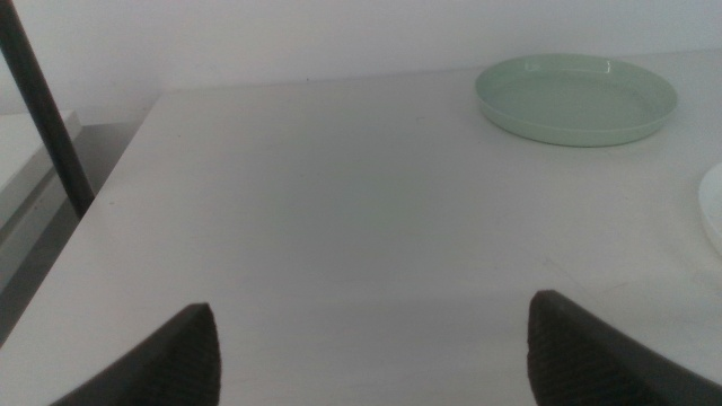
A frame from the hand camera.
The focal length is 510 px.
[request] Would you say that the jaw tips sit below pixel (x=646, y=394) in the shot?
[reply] No
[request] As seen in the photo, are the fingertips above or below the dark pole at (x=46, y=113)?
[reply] Below
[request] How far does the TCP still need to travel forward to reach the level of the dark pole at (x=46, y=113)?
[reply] Approximately 271 millimeters
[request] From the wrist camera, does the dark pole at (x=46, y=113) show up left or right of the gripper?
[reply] Left
